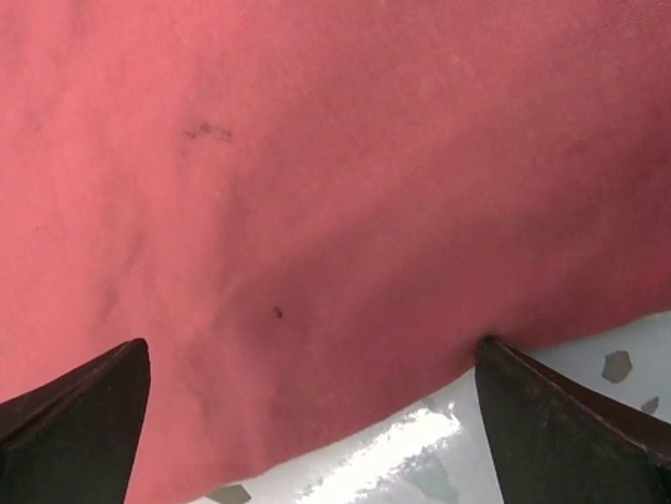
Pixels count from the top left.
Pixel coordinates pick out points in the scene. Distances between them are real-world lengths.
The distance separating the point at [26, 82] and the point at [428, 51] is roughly 4.9 inches.
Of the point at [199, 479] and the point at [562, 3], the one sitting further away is the point at [199, 479].
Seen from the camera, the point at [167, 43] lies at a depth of 6.5 inches.
